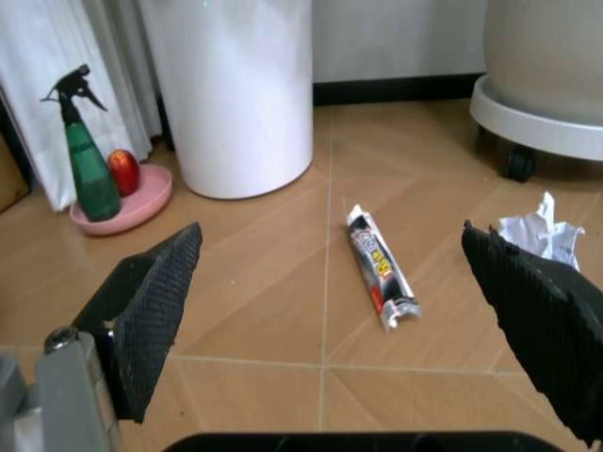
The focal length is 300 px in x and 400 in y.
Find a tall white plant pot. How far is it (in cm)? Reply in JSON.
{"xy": [233, 58], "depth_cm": 55.4}
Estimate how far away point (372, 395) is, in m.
0.36
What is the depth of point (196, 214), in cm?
65.6
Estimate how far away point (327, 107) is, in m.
1.05
